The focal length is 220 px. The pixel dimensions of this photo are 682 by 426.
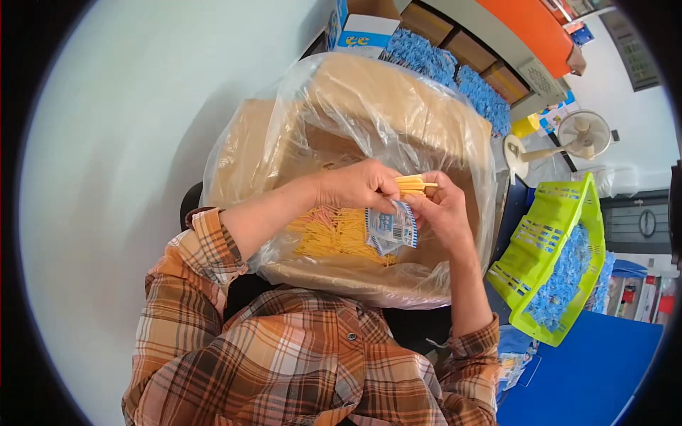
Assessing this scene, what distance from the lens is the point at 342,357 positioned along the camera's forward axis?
0.207 meters

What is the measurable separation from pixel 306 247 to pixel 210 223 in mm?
311

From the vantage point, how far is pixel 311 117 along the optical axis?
31.5cm

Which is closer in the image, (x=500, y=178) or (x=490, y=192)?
(x=490, y=192)

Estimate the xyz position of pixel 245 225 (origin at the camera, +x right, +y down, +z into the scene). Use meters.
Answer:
(-0.128, 0.012, 0.234)

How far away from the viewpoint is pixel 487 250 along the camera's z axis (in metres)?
0.359

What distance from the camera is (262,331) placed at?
19.5cm

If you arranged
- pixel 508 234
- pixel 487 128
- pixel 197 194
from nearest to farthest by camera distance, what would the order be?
pixel 197 194 < pixel 487 128 < pixel 508 234

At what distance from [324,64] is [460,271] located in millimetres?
394

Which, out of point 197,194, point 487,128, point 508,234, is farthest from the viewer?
point 508,234

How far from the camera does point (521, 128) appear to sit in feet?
3.979

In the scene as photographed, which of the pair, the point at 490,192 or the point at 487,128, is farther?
the point at 487,128

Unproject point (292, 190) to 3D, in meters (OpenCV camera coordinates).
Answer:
(-0.076, -0.031, 0.259)

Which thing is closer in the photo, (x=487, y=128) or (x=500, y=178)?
(x=487, y=128)

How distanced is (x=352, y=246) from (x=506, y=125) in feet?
4.110

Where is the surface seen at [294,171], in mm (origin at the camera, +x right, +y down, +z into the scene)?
(-91, -66, 317)

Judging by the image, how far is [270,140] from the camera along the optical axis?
0.280 m

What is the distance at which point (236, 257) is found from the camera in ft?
0.736

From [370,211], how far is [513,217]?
409 mm

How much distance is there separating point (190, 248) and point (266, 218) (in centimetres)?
10.1

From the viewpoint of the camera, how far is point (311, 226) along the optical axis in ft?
1.742

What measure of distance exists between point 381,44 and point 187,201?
3.117 feet

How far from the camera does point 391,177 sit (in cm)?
28.6
